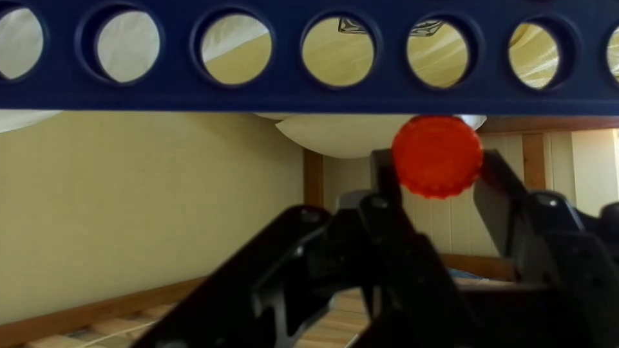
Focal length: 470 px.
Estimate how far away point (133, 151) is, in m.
1.523
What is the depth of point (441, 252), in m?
1.831
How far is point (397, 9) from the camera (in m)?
0.168
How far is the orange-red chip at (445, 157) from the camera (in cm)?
15.8
